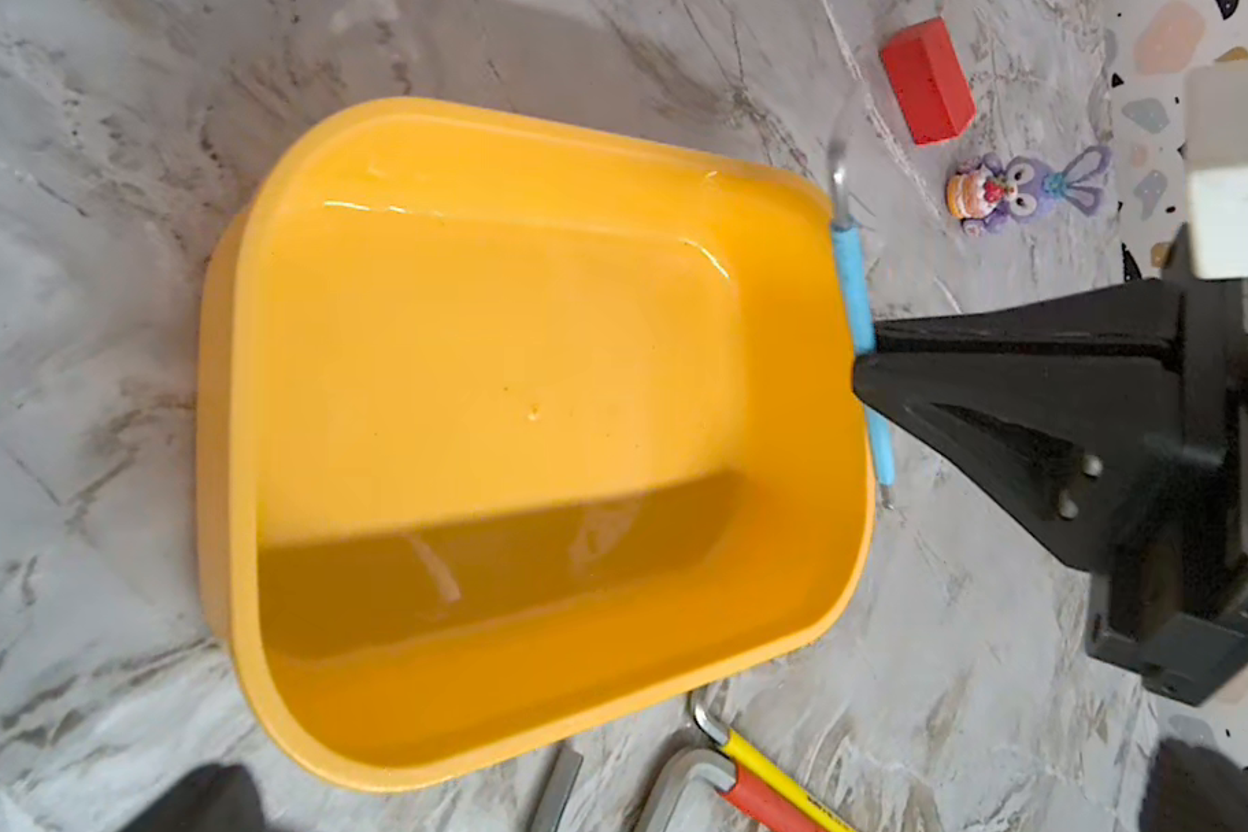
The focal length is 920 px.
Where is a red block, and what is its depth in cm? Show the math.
Location: (928, 78)
Opposite edges: (908, 28), (950, 138)
Size in the image = √((950 − 908)² + (138 − 28)²) = 118 px
Actual size ≈ 6.1 cm
Distance = focal length × actual size / size in the image = 920 × 6.1 / 118 = 47.6 cm
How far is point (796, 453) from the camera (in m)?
0.39
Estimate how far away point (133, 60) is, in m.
0.25
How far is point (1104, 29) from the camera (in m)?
0.75
